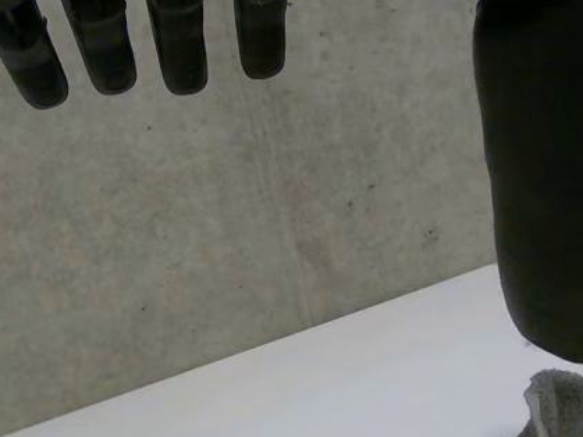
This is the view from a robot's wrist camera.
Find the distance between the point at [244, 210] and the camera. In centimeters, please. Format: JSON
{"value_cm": 72.3}

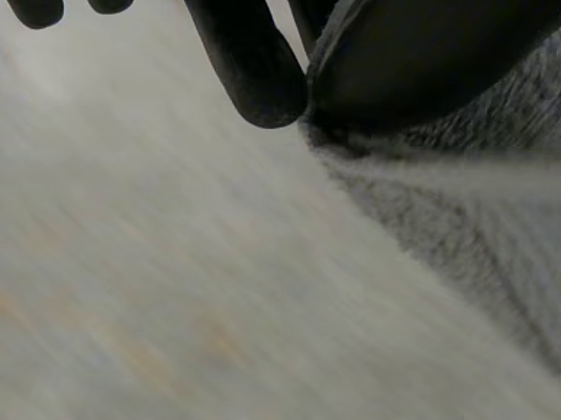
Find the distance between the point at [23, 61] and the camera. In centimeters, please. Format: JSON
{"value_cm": 56.8}

